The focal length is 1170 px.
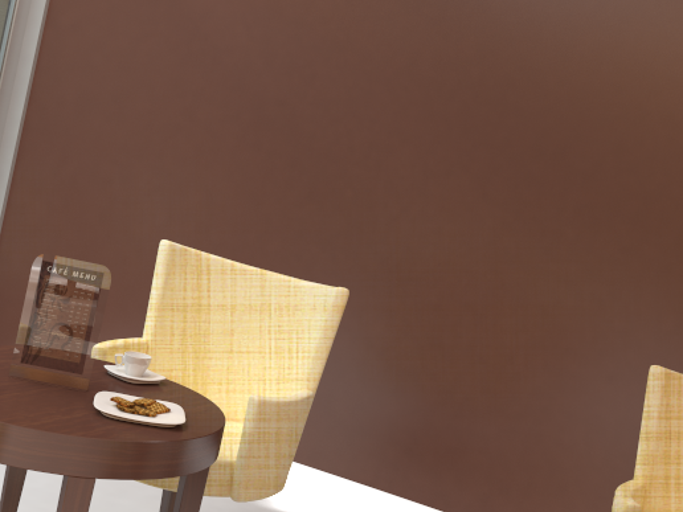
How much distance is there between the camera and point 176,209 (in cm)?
530

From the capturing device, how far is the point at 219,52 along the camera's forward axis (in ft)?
17.2

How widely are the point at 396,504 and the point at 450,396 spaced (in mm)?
560

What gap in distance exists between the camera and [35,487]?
14.3 ft

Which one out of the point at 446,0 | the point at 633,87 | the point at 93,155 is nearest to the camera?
the point at 633,87

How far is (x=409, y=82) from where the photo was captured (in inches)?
194

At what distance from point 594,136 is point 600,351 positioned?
840 mm

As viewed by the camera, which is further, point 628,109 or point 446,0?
point 446,0

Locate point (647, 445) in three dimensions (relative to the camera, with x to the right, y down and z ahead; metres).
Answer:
(0.91, 0.56, 3.55)

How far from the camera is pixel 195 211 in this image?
17.3ft

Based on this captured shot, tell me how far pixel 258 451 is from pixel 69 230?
2282 mm

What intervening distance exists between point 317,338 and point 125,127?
2.00m

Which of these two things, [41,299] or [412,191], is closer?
[41,299]

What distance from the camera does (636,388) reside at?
14.9 ft

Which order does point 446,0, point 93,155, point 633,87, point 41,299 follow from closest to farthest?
1. point 41,299
2. point 633,87
3. point 446,0
4. point 93,155

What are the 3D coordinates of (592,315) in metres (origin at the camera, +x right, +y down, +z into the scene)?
(0.98, 0.23, 4.62)

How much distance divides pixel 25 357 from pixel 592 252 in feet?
7.81

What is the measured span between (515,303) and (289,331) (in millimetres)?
1149

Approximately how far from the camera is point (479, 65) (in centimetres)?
481

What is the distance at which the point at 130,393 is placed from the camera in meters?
3.21

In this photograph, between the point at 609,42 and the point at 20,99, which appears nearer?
the point at 609,42

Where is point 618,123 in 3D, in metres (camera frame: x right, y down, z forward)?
(1.09, -0.52, 4.58)

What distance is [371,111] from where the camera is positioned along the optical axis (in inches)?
196
